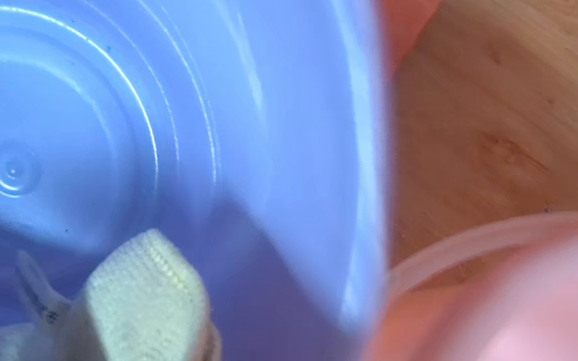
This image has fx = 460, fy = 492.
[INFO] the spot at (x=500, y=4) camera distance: 16.7 inches
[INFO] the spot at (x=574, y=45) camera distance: 17.2 inches
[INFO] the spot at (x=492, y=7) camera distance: 16.6 inches
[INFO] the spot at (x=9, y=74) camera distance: 5.4 inches
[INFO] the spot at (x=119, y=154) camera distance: 5.7 inches
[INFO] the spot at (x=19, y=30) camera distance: 5.4 inches
